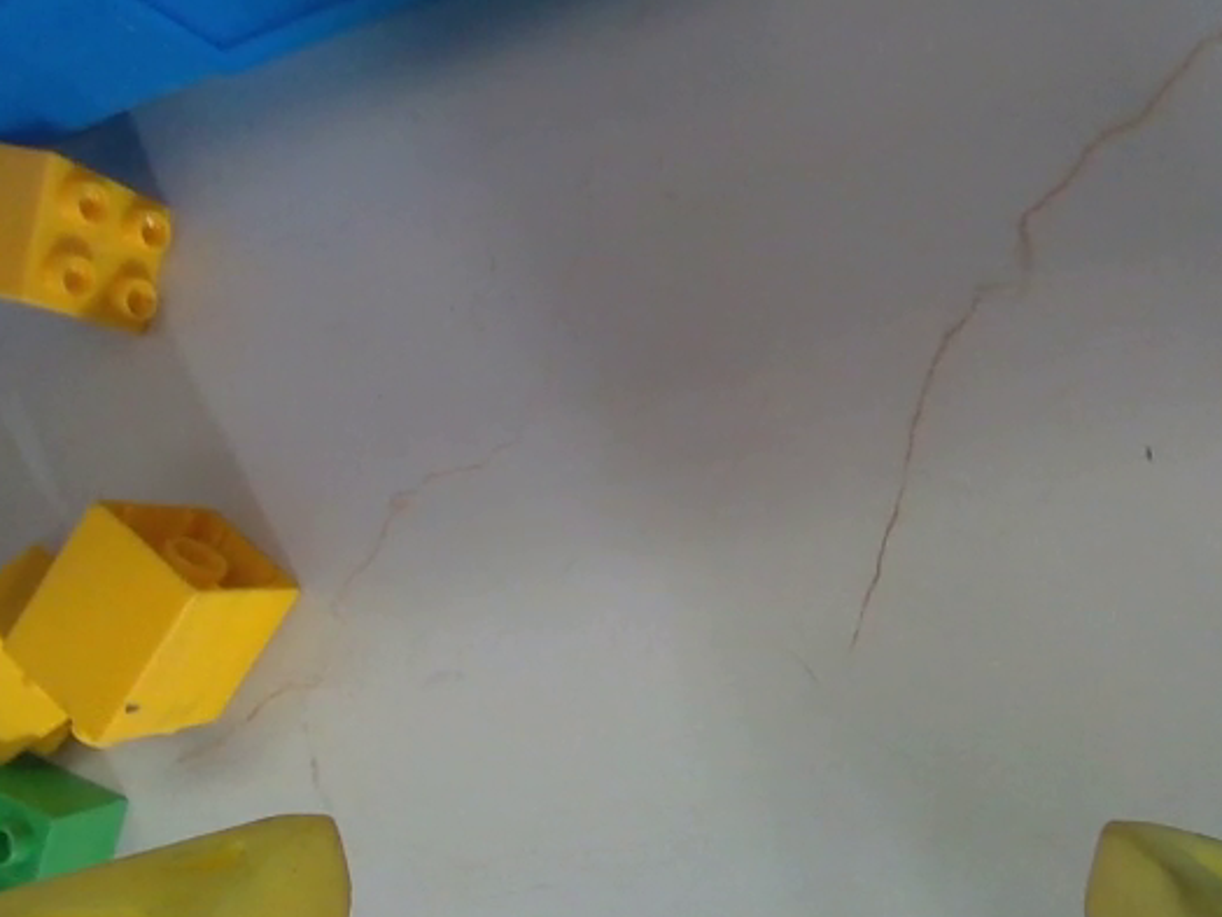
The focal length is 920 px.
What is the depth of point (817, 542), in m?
0.180
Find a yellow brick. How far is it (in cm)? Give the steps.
Location: (61, 239)
Edges: (50, 309), (82, 168)
Apparent span = √((82 − 50)² + (309 − 168)²) = 145 px
Physical span ≈ 3.1 cm
Depth = focal length × physical span ÷ apparent span = 920 × 3.1 ÷ 145 = 19.7 cm
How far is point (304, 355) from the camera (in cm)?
20.9
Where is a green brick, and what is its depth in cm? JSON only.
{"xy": [40, 822], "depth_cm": 19.8}
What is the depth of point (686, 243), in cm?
18.9
